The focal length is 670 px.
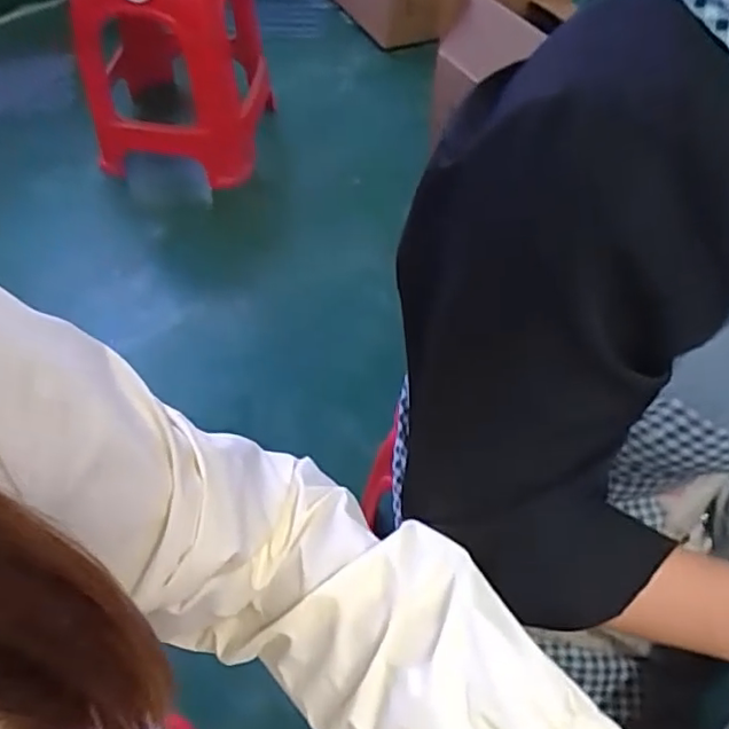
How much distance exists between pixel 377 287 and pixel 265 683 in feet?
2.642

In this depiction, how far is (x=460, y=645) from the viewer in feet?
1.058

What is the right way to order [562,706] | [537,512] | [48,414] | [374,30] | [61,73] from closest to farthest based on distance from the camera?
[48,414] < [562,706] < [537,512] < [61,73] < [374,30]

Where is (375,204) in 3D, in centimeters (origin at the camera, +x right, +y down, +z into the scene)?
(2.2, -37.0, 156.2)

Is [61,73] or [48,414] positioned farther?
[61,73]

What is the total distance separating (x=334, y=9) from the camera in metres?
1.910

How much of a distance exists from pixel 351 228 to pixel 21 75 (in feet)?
2.859

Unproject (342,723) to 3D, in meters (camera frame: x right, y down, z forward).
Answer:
(-0.012, 0.181, 0.332)

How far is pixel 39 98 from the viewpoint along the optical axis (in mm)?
1571

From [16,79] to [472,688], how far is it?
1.746m

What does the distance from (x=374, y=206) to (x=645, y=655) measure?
1.215 m

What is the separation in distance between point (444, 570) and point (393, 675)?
0.058 meters

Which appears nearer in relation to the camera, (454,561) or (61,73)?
(454,561)

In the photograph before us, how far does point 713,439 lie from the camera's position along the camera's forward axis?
0.354m

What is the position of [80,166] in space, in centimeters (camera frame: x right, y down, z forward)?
(-68.7, -47.6, 159.3)

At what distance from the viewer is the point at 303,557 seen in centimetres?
34.9

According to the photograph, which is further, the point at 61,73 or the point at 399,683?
the point at 61,73

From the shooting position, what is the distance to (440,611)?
0.334 meters

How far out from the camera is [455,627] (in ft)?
1.074

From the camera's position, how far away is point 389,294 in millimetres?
1409

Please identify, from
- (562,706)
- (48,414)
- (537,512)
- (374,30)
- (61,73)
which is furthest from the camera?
(374,30)

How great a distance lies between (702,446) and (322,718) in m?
0.249

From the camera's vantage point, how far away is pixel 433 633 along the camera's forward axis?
328 millimetres
